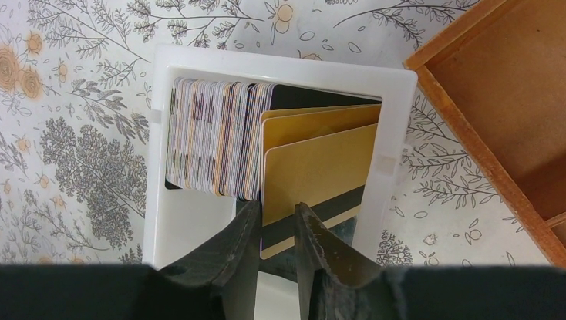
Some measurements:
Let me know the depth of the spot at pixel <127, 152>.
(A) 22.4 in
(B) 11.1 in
(B) 11.1 in
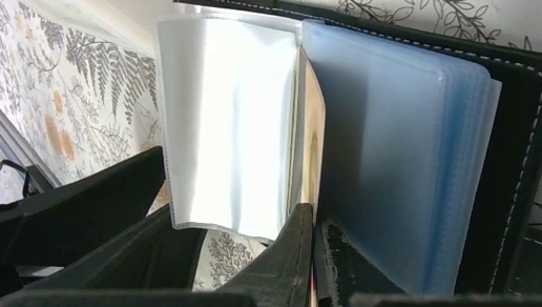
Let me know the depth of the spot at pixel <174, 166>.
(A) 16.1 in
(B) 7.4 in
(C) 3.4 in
(B) 7.4 in
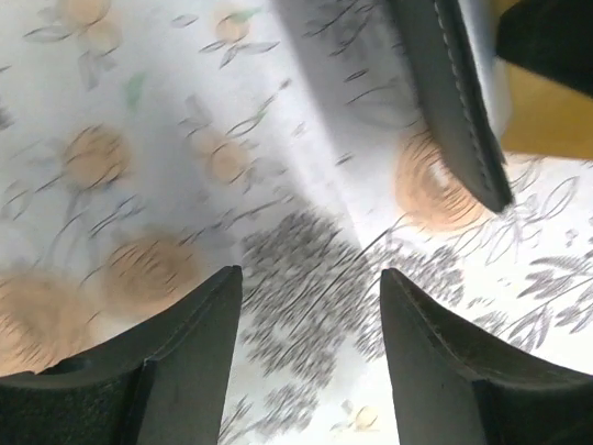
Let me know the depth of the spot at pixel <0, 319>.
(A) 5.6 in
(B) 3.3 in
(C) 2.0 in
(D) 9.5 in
(A) 5.6 in
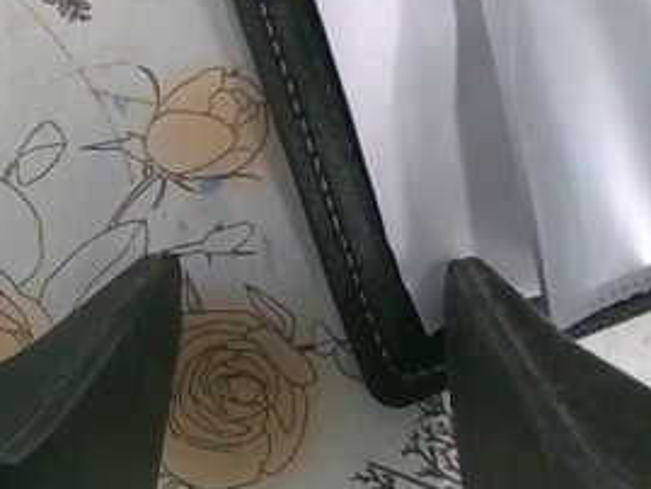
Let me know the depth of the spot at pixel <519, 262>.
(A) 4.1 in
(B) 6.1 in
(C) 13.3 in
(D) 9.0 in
(B) 6.1 in
